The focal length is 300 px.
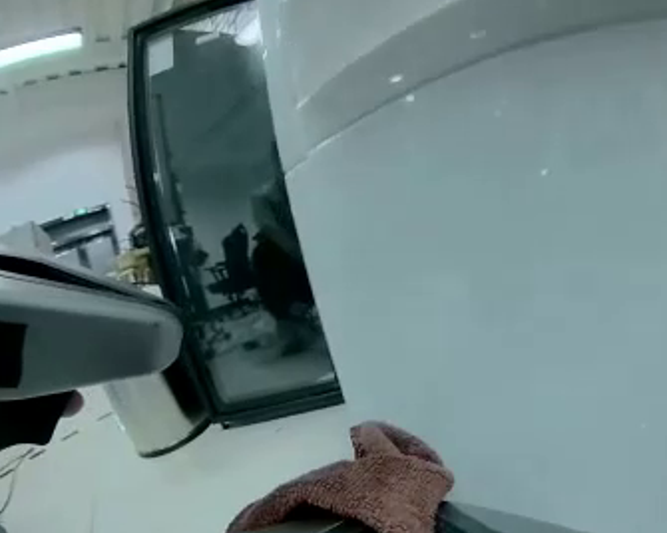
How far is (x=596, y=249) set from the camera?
5.9cm

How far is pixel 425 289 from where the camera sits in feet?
0.35

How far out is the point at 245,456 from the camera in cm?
55.9

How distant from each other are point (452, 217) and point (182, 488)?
0.70m

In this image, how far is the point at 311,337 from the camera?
2.247 feet

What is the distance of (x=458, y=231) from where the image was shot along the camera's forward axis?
91 mm

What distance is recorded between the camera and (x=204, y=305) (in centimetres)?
69.8

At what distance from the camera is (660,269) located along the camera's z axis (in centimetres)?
4.6

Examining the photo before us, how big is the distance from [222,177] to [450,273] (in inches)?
26.82

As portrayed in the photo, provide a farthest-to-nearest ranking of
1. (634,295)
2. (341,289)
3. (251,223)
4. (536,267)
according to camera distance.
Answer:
(251,223)
(341,289)
(536,267)
(634,295)

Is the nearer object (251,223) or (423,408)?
(423,408)

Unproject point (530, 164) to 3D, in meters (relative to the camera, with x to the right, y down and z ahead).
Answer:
(0.050, -0.030, 0.070)

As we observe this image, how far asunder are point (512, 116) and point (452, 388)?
0.10 m

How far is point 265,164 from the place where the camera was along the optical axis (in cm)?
67.7

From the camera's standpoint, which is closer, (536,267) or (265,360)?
(536,267)

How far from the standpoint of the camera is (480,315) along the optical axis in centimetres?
9.0

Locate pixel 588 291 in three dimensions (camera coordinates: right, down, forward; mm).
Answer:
(65, 3, 61)

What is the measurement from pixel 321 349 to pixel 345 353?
1.781ft

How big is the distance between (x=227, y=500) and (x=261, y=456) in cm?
12.3

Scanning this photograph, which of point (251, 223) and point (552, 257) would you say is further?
point (251, 223)

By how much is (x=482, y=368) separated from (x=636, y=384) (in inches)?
2.01

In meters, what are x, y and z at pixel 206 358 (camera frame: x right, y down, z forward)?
(-0.314, 0.206, 0.705)

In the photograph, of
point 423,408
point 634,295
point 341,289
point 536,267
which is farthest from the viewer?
point 341,289
